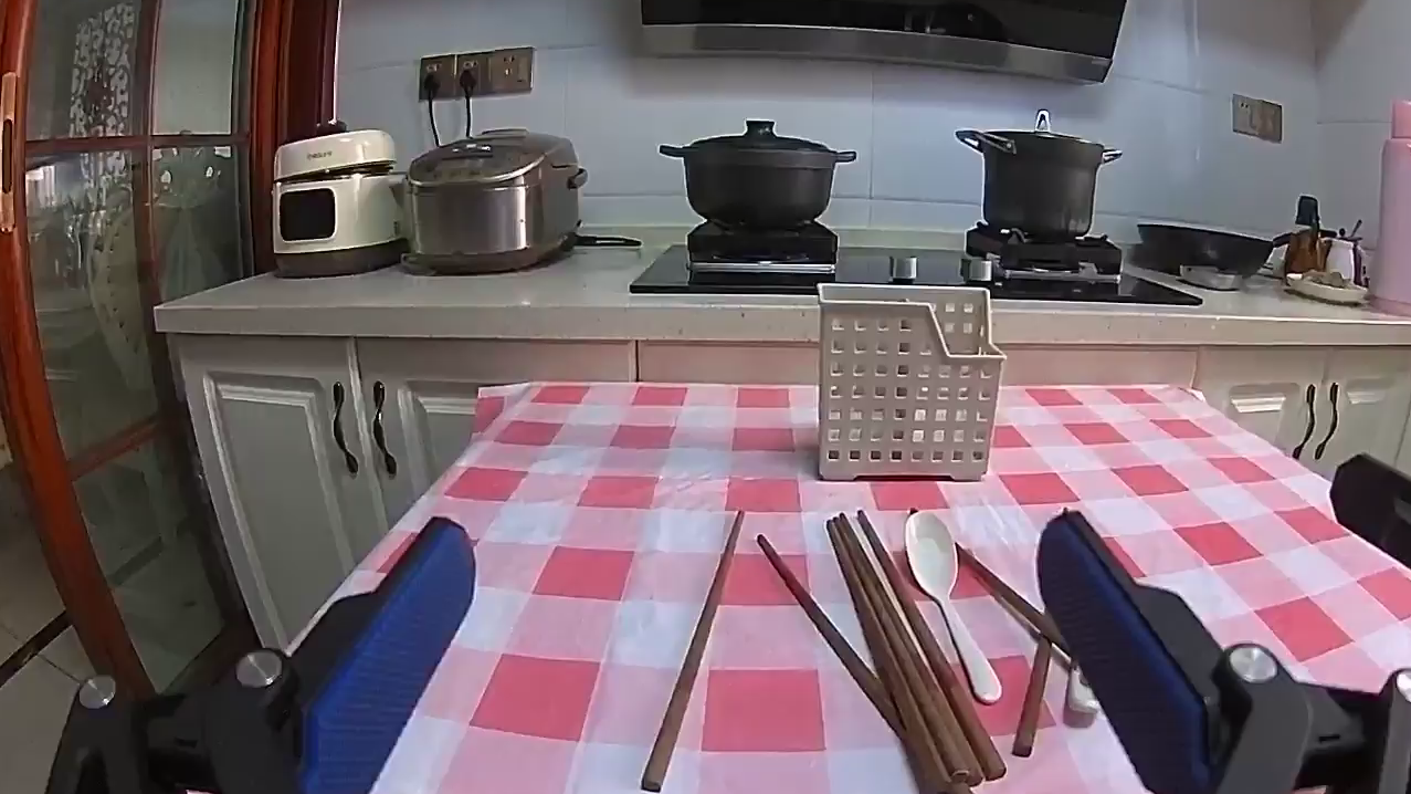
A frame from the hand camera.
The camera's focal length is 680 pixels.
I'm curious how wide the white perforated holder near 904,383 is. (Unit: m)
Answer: Just about 0.146m.
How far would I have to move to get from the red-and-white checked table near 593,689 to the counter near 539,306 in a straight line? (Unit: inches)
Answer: Estimated: 20.7in.
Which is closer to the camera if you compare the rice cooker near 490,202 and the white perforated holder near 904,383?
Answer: The white perforated holder is closer to the camera.
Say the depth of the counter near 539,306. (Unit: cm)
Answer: The camera is 75.6cm from the counter near 539,306.
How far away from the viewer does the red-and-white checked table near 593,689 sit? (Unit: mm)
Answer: The depth is 301mm.
